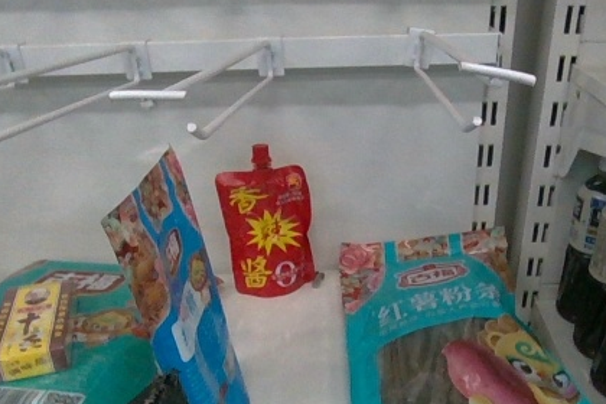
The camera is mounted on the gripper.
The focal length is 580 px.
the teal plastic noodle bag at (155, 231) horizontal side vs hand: Left.
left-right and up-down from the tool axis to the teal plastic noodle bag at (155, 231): Left: 15.2cm and down: 11.0cm.
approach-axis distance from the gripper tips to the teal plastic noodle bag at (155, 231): 28.1cm.
